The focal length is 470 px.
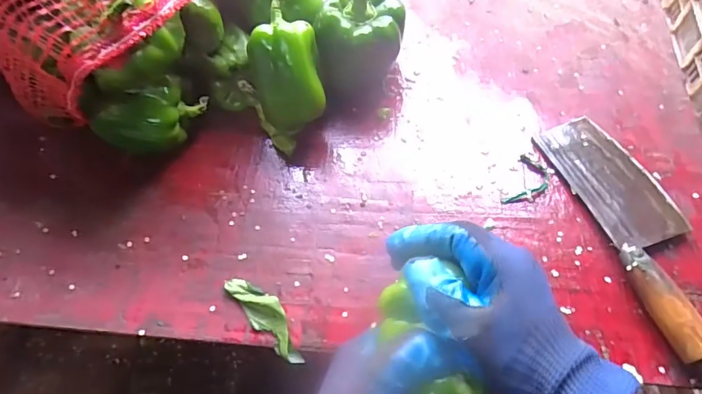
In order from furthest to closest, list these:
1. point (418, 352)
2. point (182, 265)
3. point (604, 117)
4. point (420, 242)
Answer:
1. point (604, 117)
2. point (182, 265)
3. point (420, 242)
4. point (418, 352)

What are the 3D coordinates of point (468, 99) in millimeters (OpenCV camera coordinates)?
(131, -109, 512)

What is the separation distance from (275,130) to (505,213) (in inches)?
9.87

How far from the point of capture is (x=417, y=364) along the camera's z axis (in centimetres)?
27.3

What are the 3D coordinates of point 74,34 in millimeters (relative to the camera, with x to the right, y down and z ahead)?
(-195, -115, 339)

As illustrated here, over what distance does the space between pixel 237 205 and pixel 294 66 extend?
0.478 feet

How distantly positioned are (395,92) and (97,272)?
0.347m

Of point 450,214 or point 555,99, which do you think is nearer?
point 450,214

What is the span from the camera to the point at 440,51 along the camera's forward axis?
1.804ft

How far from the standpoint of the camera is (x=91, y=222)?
46.9 centimetres

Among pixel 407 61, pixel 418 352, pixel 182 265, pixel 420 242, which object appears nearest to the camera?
pixel 418 352

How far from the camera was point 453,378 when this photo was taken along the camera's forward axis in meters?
0.282

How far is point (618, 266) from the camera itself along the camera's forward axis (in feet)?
1.341

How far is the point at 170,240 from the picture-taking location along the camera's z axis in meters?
0.457

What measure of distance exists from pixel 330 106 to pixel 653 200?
344 millimetres

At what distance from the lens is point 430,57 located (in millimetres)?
547

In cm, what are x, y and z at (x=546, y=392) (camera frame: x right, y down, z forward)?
(10.9, 10.9, 25.7)

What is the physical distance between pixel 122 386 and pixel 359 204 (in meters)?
0.526

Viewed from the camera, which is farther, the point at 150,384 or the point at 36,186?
the point at 150,384

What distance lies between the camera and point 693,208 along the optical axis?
432 mm

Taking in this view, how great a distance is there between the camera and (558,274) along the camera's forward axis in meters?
0.413

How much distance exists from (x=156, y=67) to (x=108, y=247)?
186 millimetres

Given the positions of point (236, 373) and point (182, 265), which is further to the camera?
point (236, 373)
